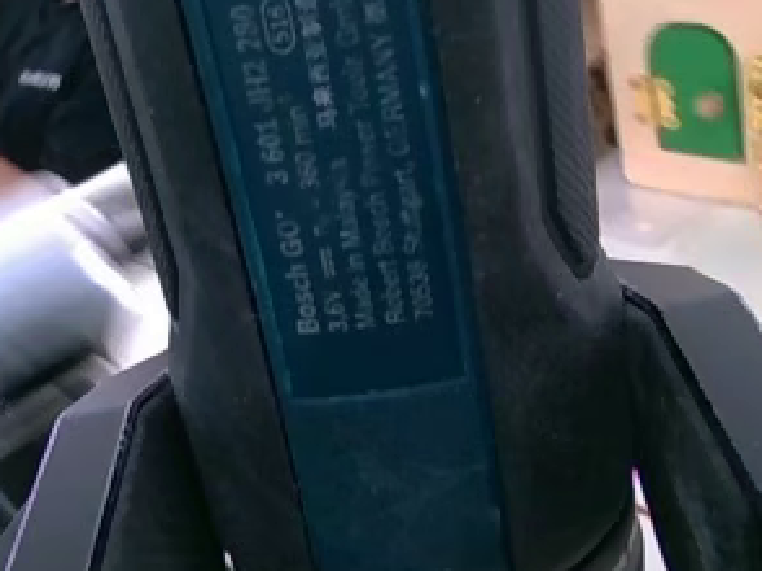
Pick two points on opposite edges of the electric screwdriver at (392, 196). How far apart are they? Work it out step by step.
Real size ≈ 3.1 cm
Edges: (149, 227), (592, 172)
Apparent size = √((592 - 149)² + (227 - 172)²) = 446 px
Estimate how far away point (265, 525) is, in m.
0.079
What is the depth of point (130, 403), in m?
0.081
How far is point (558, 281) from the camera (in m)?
0.071
